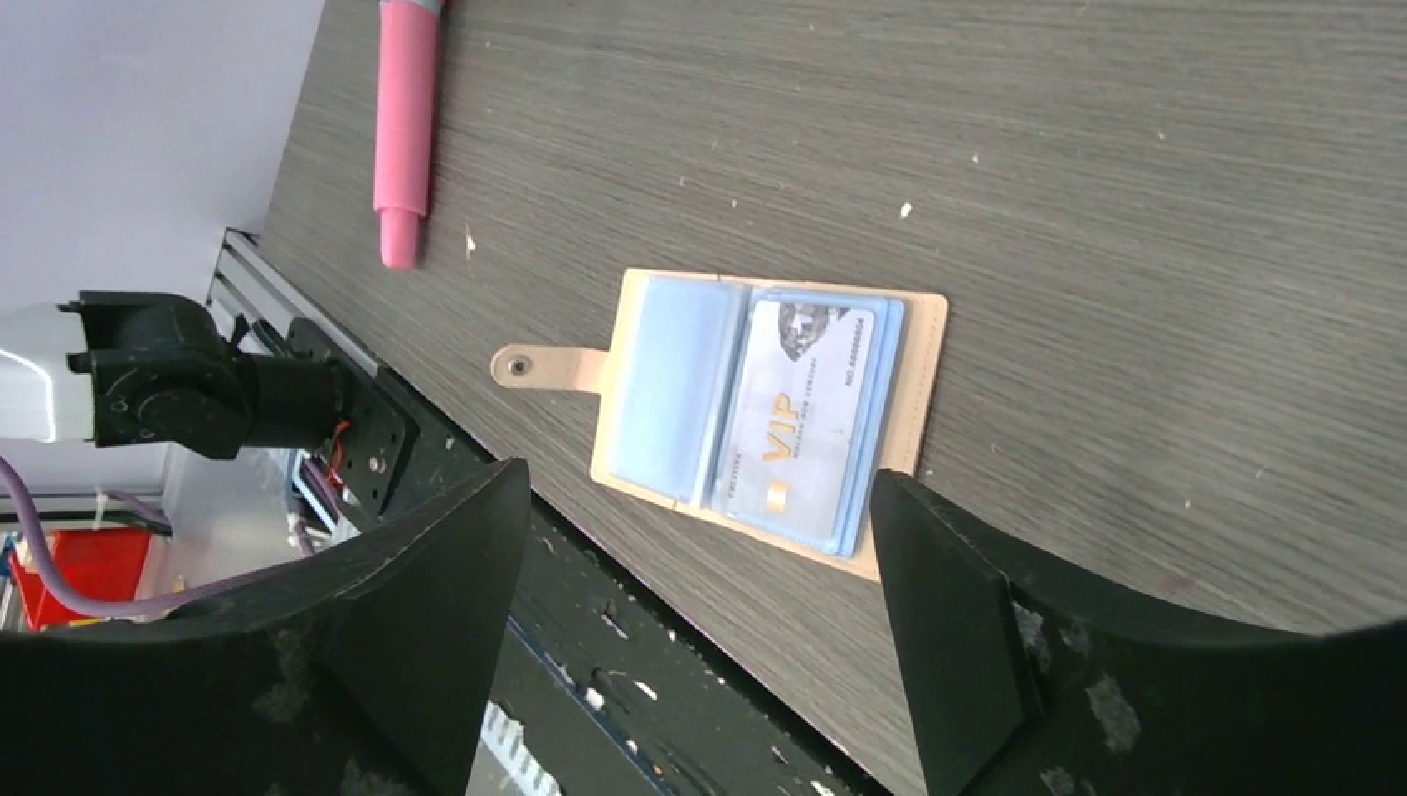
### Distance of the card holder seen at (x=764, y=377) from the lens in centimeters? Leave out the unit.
28.6

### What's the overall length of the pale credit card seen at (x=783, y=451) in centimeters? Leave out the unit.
8.9

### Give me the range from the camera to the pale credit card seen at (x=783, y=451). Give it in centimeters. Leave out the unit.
27.7

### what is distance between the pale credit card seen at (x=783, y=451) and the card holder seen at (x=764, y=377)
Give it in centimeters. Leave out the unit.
3.1

